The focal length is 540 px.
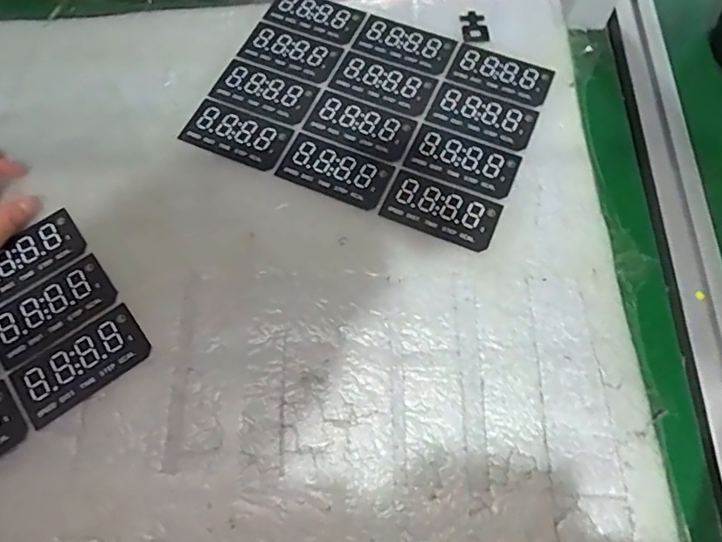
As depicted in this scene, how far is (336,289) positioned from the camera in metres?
0.41

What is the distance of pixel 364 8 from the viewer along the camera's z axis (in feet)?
1.77

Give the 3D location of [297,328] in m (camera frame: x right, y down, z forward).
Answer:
(-0.047, 0.043, 0.399)

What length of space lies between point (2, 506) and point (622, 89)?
598mm

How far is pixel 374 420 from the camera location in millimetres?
376

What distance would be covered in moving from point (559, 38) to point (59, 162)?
18.57 inches

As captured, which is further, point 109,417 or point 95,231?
point 95,231

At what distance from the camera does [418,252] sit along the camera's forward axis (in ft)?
1.41

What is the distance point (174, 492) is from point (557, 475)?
0.840ft

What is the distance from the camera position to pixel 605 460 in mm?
364

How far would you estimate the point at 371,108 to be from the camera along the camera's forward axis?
48.3cm

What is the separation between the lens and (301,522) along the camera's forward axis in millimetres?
350

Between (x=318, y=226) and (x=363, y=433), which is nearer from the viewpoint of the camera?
(x=363, y=433)

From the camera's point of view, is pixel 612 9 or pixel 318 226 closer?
pixel 318 226

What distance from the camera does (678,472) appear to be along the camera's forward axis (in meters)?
0.36

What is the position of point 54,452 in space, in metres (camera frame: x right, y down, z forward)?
(-0.210, 0.124, 0.368)

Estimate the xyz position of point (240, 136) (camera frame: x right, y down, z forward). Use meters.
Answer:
(-0.105, -0.118, 0.470)

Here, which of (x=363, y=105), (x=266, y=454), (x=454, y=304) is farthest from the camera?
(x=363, y=105)

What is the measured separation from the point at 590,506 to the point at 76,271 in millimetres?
408

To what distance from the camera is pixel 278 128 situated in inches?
18.66

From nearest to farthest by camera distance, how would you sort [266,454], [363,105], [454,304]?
[266,454] → [454,304] → [363,105]

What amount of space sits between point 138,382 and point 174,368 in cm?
2.6

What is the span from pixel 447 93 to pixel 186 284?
0.935 ft
